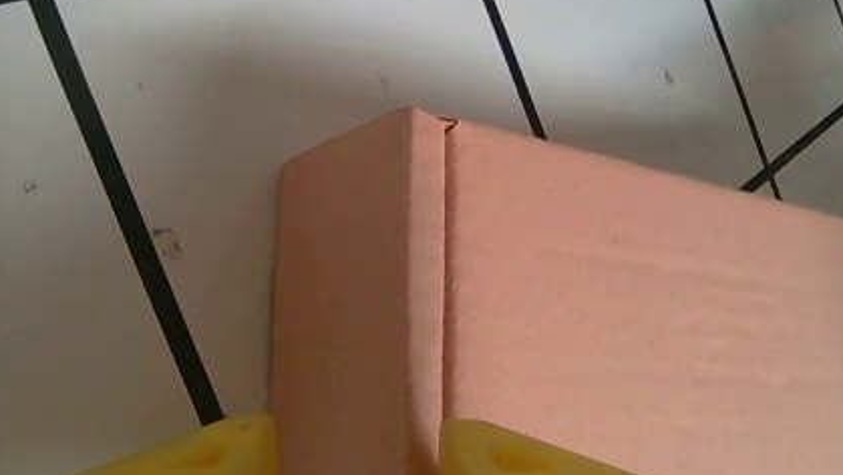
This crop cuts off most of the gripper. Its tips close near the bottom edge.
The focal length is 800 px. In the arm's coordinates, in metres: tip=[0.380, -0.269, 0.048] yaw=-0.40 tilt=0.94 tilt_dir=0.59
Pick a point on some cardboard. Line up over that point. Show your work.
Cardboard: at (731, 345)
Going straight down, the gripper lands at: (356, 457)
Gap right in the image ≈ 0.075 m
Gap up in the image ≈ 0.015 m
Image right, in the arm's axes = (cos(yaw), sin(yaw)) = (cos(-0.40), sin(-0.40)) = (0.921, -0.389)
Image up, in the arm's axes = (-sin(yaw), cos(yaw)) = (0.389, 0.921)
Move = gap right * image right + gap up * image up = 0.075 * (0.921, -0.389) + 0.015 * (0.389, 0.921) = (0.075, -0.015) m
Goal = tip + move = (0.380, -0.269) + (0.075, -0.015) = (0.455, -0.284) m
Distance to move = sqrt(0.075^2 + (-0.015)^2) = 0.076 m
Already lined up (within 0.02 m)? 0.076 >= 0.02, so no
